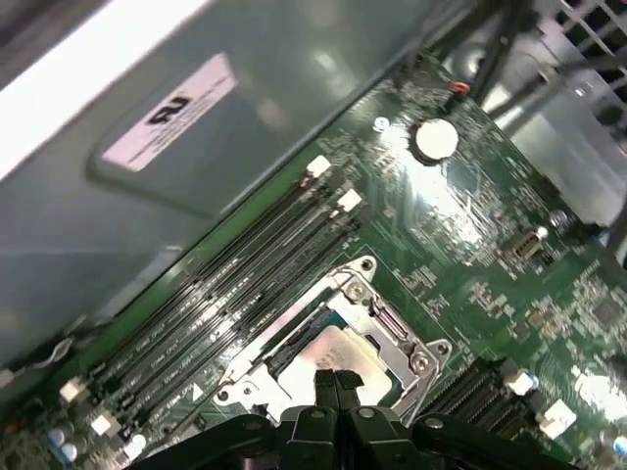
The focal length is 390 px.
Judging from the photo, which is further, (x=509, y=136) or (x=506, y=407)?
(x=509, y=136)

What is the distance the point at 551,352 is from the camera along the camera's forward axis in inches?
7.61

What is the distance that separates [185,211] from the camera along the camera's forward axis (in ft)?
0.460

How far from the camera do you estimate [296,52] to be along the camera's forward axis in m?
0.098

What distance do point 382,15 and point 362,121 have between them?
0.069 m

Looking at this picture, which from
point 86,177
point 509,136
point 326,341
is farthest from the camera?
point 509,136

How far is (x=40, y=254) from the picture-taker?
0.089 m

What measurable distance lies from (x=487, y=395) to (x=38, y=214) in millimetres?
195

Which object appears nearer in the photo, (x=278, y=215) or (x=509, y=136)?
(x=278, y=215)

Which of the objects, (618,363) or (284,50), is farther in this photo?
(618,363)

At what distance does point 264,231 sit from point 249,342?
5.4 centimetres

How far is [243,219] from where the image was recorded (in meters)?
0.188

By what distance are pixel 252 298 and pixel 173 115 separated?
0.395 ft

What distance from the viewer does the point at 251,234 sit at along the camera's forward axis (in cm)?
18.7

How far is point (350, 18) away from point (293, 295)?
0.122 m

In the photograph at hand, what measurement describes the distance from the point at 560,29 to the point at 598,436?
20.9cm

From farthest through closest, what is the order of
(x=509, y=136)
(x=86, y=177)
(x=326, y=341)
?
(x=509, y=136)
(x=326, y=341)
(x=86, y=177)

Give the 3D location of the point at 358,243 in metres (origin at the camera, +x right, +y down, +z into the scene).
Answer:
(0.023, 0.002, 0.191)

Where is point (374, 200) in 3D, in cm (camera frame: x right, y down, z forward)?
(3.1, -1.9, 19.2)

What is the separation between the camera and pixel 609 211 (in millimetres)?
209

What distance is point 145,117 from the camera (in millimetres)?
73

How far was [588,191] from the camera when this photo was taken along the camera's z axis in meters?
0.209

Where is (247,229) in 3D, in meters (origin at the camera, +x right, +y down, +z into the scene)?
(-0.031, -0.005, 0.187)
